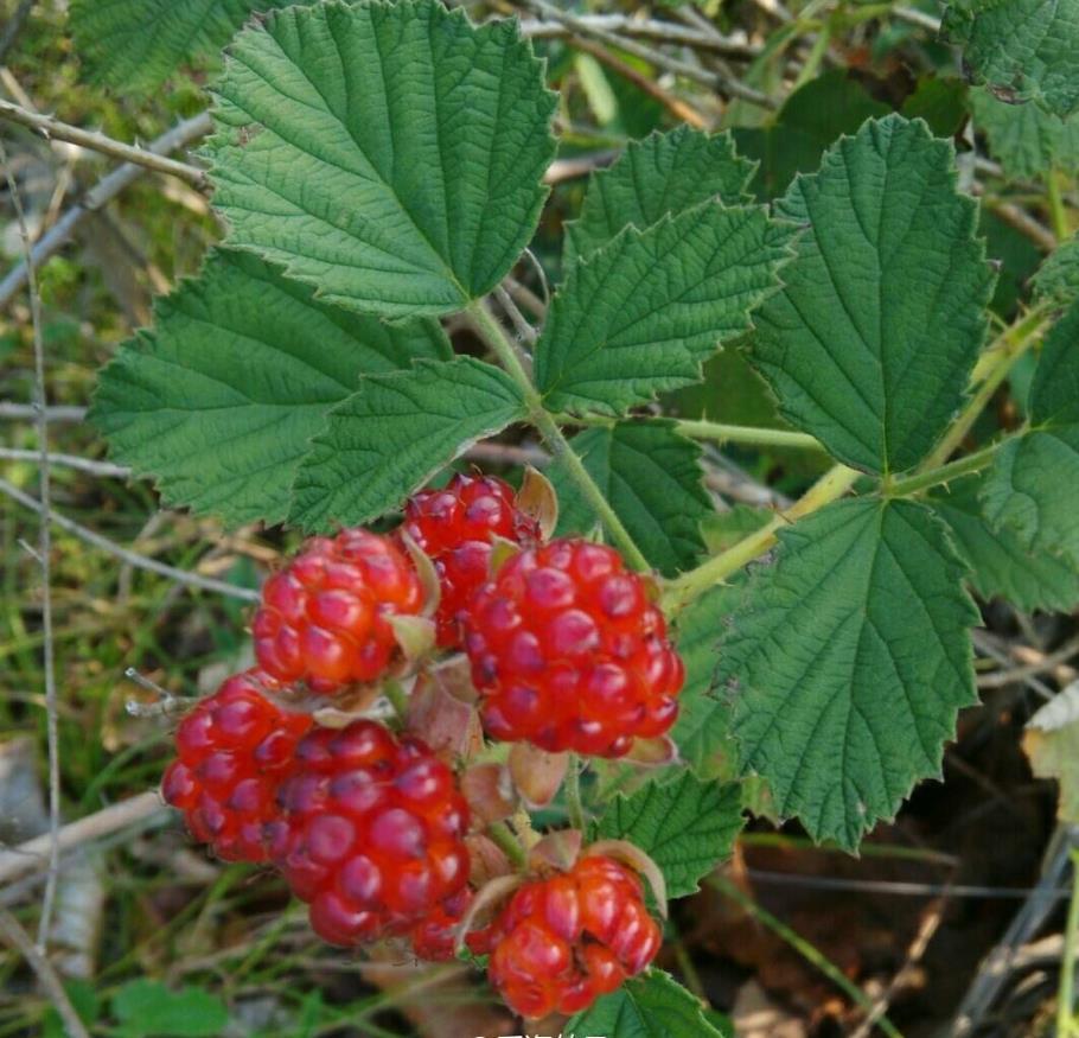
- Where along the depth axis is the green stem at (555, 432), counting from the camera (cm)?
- 16.3cm.
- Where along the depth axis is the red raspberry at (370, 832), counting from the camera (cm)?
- 13.1cm.
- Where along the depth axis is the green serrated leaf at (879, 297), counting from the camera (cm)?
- 17.0cm.
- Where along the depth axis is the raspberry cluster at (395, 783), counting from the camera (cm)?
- 13.2cm.
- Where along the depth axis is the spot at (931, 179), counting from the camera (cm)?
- 16.7cm.
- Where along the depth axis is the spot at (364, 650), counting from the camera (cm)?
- 13.4cm.
